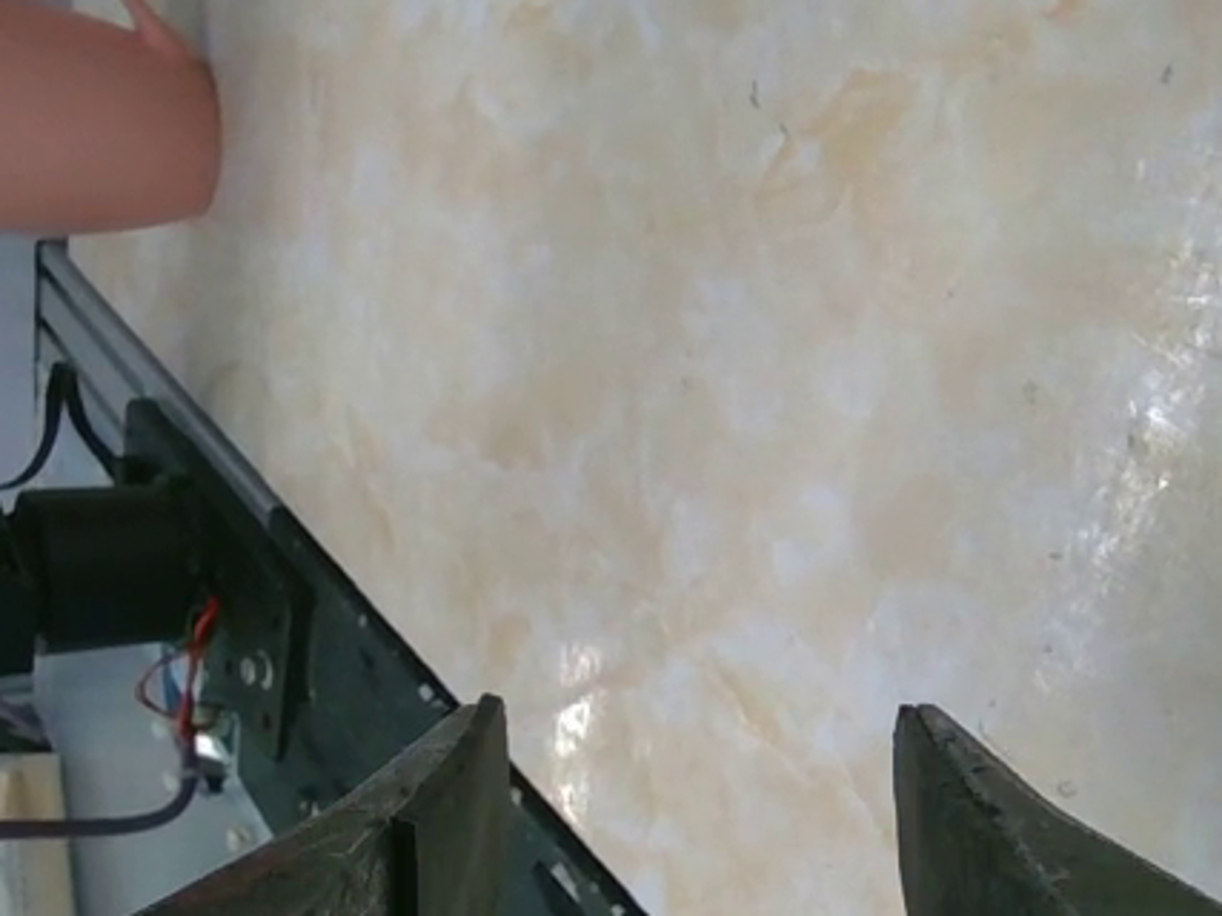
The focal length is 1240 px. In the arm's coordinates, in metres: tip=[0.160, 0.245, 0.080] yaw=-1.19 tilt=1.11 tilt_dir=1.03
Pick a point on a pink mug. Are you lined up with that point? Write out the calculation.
Pink mug: pixel (38, 107)
Spot straight below the gripper: (1054, 670)
Gap right in the picture ≈ -0.351 m
Gap up in the picture ≈ 0.148 m
Picture right, in the arm's axes = (cos(yaw), sin(yaw)) = (cos(-1.19), sin(-1.19)) = (0.372, -0.928)
Picture up, in the arm's axes = (-sin(yaw), cos(yaw)) = (0.928, 0.372)
Move = gap right * picture right + gap up * picture up = -0.351 * (0.372, -0.928) + 0.148 * (0.928, 0.372) = (0.007, 0.381) m
New position = tip + move = (0.160, 0.245) + (0.007, 0.381) = (0.167, 0.626) m
Distance to move = sqrt(0.007^2 + 0.381^2) = 0.381 m
Lined up (within 0.02 m)? 0.381 >= 0.02, so no
